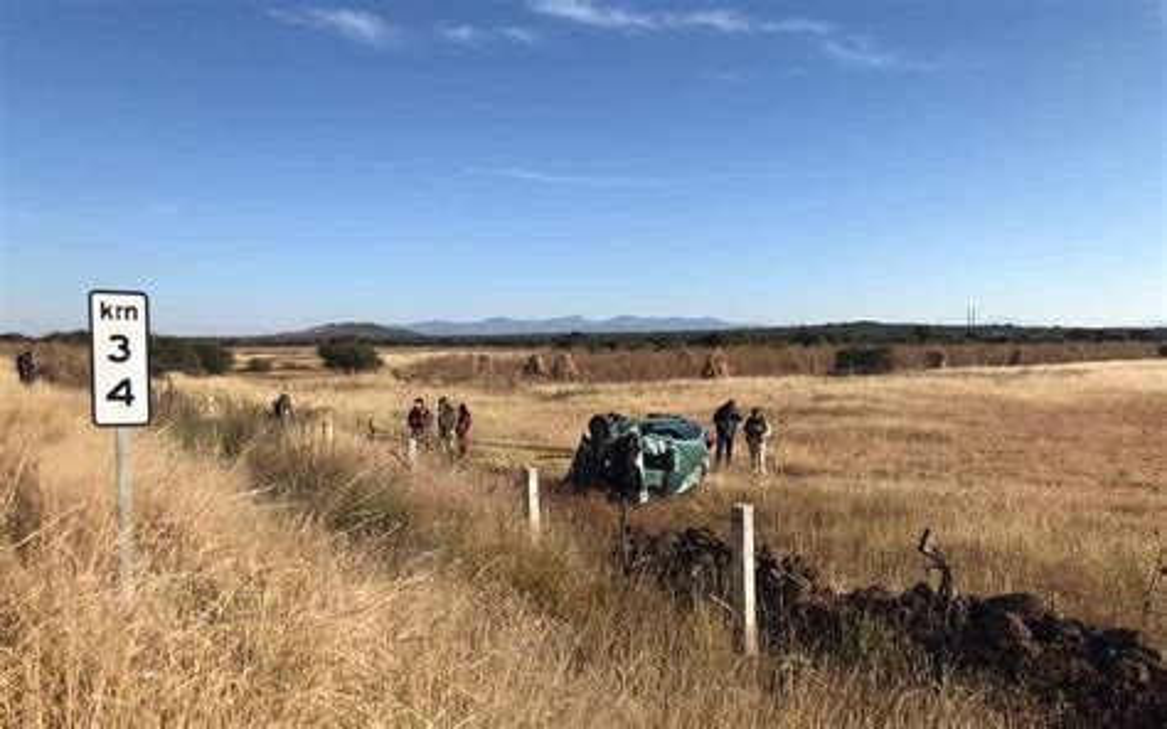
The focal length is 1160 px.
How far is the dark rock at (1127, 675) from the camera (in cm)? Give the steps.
Edge pixels: (1107, 666), (1151, 678)
Physical span ≈ 29.7 cm
Apparent span = √((1151 - 1107)² + (678 - 666)²) = 46 px
Depth = focal length · physical span / apparent span = 1160 · 29.7 / 46 = 749.0 cm
